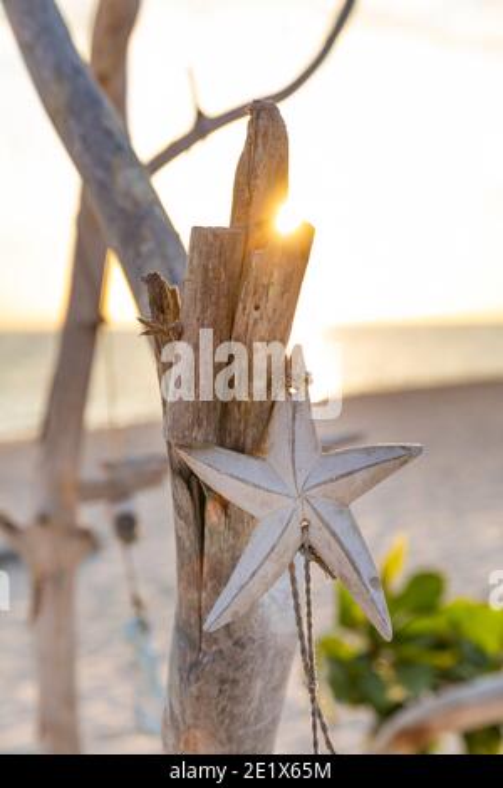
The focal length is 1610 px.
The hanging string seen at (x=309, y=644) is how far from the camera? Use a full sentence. The camera is separated from the hanging string seen at (x=309, y=644) by 39.6 inches.
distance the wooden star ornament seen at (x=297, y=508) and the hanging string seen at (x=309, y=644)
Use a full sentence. A string stretched from the wooden star ornament seen at (x=297, y=508) to the hanging string seen at (x=309, y=644) would measure 3.9 inches.
